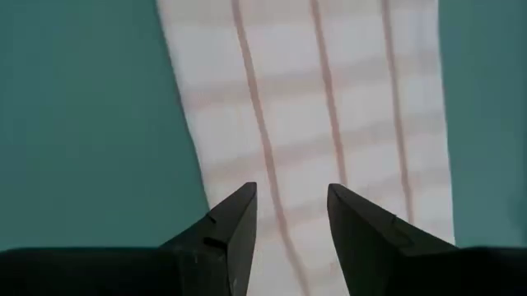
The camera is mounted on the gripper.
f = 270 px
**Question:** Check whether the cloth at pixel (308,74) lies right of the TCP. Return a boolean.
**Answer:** True

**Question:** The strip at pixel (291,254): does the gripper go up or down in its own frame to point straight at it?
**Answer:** It's down.

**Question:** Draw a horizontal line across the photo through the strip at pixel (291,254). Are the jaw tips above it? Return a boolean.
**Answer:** True.

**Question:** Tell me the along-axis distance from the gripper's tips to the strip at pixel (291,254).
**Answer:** 10.1 cm from the fingertips.

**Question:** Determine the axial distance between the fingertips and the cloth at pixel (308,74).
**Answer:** Something like 13.7 cm.

